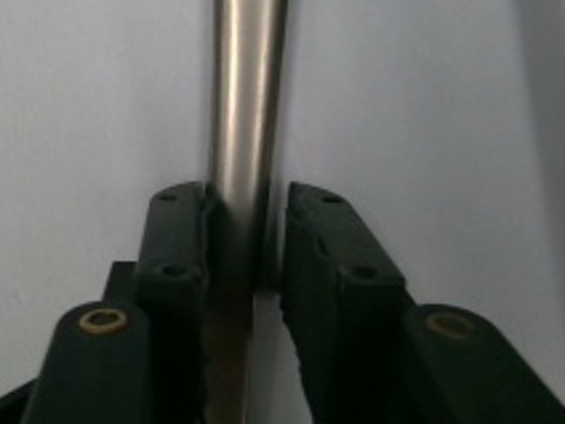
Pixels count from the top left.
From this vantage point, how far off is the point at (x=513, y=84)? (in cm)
11.1 centimeters.
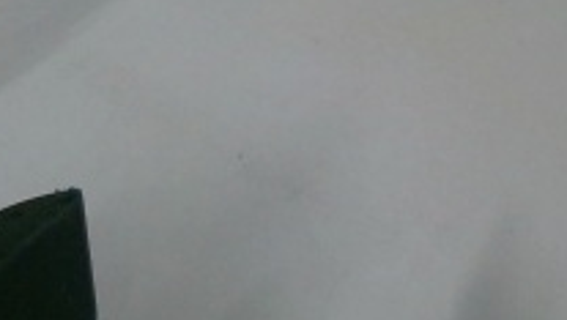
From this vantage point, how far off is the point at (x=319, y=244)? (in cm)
13.9 centimeters.
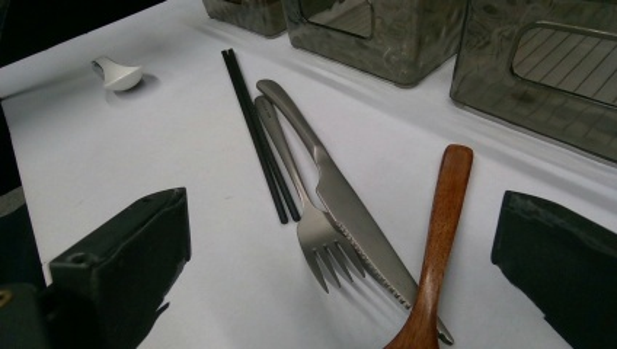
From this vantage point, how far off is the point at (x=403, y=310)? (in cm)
13.8 centimeters.
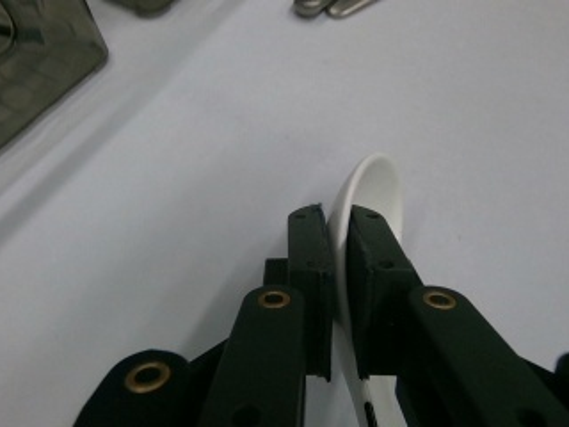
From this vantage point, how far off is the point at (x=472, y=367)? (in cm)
5.4 centimeters.
